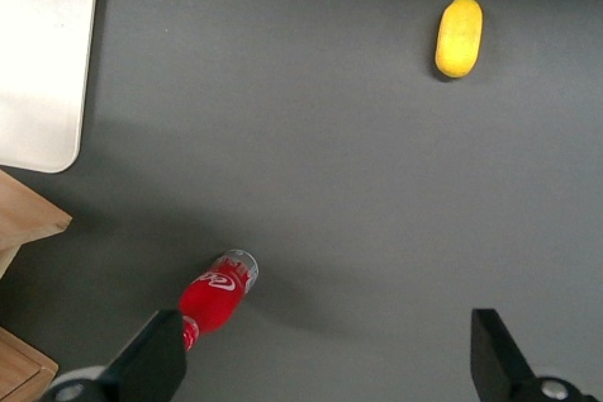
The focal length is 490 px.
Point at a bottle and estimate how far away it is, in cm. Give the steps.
Pixel: (210, 299)
Edges: (195, 279), (230, 314)
Span in pixels = √((230 − 195)² + (314 − 279)²) = 49 px
Physical span ≈ 5.0 cm
Depth = focal length × physical span / span in pixels = 490 × 5.0 / 49 = 50.0 cm
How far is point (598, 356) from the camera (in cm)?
60.0
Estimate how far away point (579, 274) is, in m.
0.59
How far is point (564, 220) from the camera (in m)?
0.59
